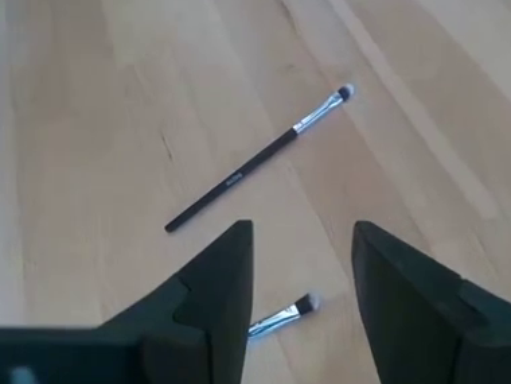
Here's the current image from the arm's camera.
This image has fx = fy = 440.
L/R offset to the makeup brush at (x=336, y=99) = 3.8 cm right
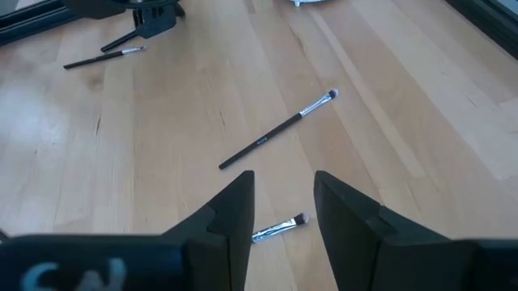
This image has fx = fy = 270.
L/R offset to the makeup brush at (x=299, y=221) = 2.5 cm right
